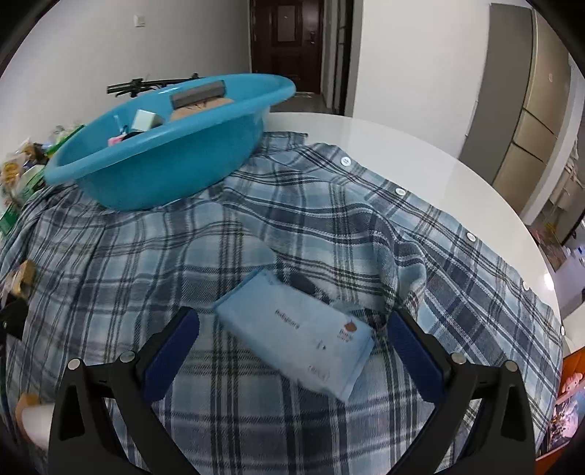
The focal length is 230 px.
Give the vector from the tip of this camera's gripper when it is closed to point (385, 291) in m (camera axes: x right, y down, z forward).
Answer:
(0.060, -0.006, 0.006)

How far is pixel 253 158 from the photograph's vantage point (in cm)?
25.8

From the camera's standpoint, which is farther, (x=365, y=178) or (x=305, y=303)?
(x=365, y=178)

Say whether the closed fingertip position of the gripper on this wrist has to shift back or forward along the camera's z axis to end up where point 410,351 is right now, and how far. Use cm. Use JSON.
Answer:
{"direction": "back", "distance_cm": 5.3}

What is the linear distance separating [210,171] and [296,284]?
14.1 cm

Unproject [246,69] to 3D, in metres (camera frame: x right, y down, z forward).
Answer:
(-0.724, -2.819, 2.774)

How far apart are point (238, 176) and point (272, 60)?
13.247ft

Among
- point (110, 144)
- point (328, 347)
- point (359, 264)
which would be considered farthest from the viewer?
point (110, 144)

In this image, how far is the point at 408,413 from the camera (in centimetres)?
8.7

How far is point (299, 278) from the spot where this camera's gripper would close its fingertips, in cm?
2.3

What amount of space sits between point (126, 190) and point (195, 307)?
129 millimetres

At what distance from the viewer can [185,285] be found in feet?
0.470

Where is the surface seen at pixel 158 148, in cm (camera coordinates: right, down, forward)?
(-10.3, -7.4, 14.1)

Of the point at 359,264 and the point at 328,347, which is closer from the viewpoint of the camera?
the point at 328,347

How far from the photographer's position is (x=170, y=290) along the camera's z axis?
0.140 meters

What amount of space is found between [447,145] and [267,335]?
190.4 centimetres

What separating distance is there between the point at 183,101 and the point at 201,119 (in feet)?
0.430

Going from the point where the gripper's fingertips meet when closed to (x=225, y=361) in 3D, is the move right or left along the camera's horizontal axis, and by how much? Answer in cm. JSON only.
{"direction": "left", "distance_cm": 4.1}

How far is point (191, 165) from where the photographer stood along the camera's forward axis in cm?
17.9

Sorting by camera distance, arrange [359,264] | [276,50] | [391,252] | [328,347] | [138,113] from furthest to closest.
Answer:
[276,50]
[138,113]
[359,264]
[391,252]
[328,347]

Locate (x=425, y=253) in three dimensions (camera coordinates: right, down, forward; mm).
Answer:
(110, 8, 162)

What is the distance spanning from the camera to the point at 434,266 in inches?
6.03

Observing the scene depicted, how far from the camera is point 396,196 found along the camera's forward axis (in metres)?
0.228

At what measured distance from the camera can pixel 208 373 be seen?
11.3 centimetres

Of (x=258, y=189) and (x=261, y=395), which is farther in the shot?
(x=258, y=189)

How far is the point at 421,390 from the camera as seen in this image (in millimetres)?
62

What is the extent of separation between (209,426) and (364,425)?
0.087 meters
